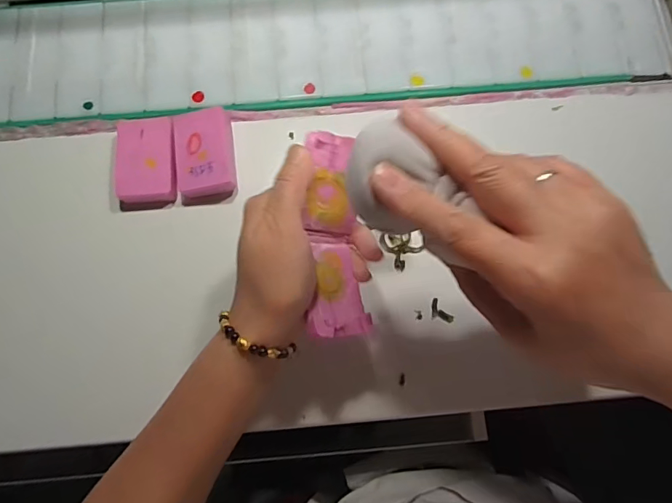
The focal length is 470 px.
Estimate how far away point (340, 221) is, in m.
0.286
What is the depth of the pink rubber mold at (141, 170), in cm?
38.3
